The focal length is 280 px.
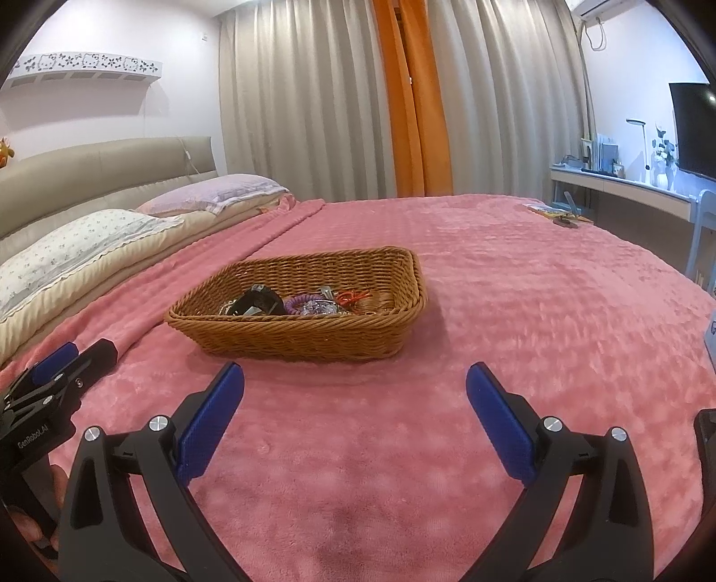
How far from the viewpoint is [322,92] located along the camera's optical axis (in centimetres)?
166.0

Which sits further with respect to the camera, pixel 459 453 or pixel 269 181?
pixel 269 181

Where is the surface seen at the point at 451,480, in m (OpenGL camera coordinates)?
(0.058, -0.116, -0.133)

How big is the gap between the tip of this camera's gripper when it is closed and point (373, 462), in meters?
0.08

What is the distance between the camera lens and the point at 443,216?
0.83 m

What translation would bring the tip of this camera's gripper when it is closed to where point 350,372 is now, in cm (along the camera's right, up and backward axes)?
(-0.7, -3.7, -11.5)

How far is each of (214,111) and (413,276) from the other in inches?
94.46

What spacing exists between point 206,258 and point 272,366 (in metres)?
0.53

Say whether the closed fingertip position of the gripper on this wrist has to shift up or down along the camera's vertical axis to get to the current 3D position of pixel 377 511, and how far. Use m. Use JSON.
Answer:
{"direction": "down", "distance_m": 0.091}

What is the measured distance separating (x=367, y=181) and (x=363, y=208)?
88.8cm

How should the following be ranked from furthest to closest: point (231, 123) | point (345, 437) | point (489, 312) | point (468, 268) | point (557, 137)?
point (231, 123) > point (557, 137) > point (468, 268) > point (489, 312) > point (345, 437)

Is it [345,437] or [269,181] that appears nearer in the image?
[345,437]

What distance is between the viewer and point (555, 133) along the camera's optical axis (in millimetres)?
1474

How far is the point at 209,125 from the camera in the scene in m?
1.68

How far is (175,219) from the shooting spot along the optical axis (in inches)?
26.34

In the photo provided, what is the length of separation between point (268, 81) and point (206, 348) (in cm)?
226.9

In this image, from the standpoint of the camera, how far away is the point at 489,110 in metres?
1.54

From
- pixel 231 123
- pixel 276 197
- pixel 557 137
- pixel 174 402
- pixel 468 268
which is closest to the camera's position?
pixel 174 402

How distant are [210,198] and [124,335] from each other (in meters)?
0.69

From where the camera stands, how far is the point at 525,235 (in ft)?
1.87

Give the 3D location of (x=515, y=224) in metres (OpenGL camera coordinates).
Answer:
(0.449, 0.188, -0.673)

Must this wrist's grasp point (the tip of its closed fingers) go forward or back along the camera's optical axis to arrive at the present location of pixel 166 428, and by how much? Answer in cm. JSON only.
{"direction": "back", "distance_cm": 7.2}

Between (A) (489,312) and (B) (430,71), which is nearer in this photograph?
(A) (489,312)

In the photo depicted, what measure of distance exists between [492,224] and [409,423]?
66.0cm

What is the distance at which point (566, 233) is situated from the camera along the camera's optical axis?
1.868 feet

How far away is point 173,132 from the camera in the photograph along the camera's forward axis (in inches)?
51.68

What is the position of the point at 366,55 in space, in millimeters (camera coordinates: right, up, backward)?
(67, 1729, -1479)
